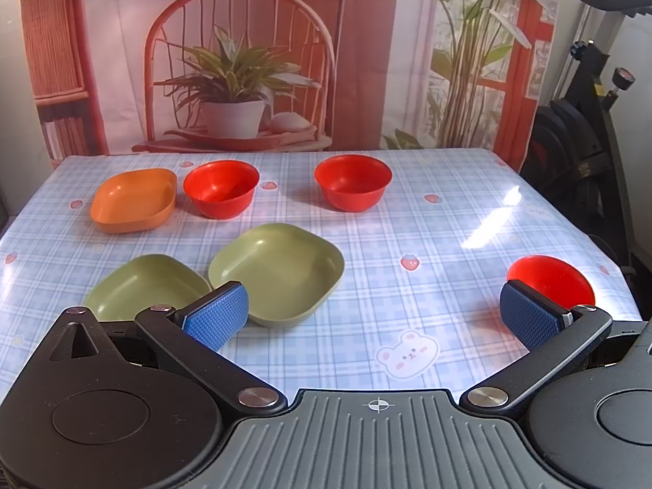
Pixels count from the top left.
How broad is the red bowl at (353, 181)? Answer in a sentence.

A gripper closing on the red bowl at (353, 181) needs an opening of about 109 millimeters.

Depth reading at the red bowl at (353, 181)? Answer in a sentence.

In this image, the depth of the red bowl at (353, 181) is roughly 641 millimeters.

If you measured straight from the blue checked cloth at (410, 318) to the orange plate at (135, 200) with a ruler, what would you get? Answer in a sentence.

As the crow flies, the blue checked cloth at (410, 318) to the orange plate at (135, 200) is 475 millimeters.

